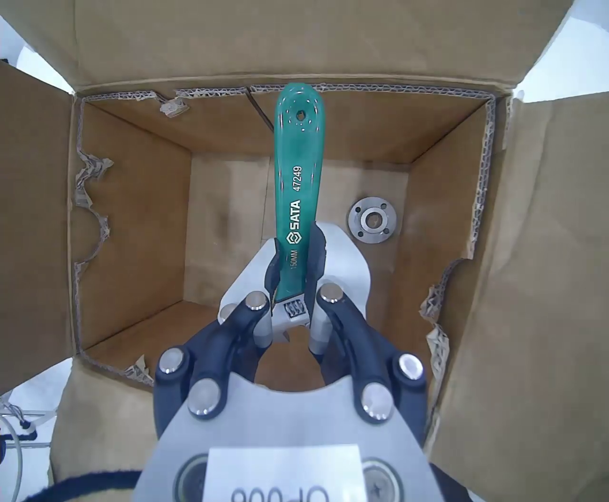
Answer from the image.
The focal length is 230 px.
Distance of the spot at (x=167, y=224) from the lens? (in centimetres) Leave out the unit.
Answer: 28.9
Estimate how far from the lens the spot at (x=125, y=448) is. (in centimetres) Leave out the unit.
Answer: 16.7
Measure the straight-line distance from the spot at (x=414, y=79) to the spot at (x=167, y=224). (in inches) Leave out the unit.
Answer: 11.5
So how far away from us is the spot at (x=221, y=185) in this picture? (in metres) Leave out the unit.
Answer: 0.313
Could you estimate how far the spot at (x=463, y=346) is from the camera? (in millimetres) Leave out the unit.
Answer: 126
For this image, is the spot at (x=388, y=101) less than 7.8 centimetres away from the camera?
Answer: No.
